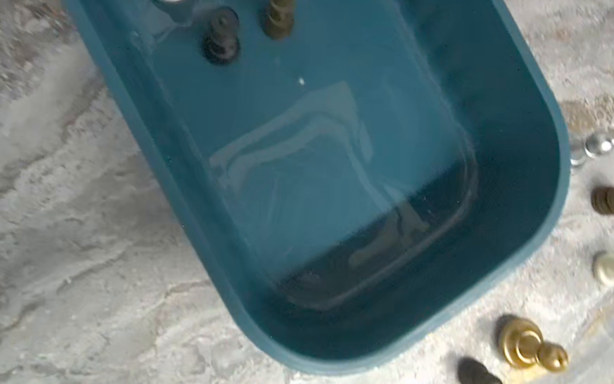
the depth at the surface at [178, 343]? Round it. 24 cm or so.
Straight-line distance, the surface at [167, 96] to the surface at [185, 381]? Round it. About 13 cm apart.
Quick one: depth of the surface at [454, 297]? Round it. About 19 cm.
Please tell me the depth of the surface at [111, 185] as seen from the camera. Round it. It's roughly 24 cm from the lens.
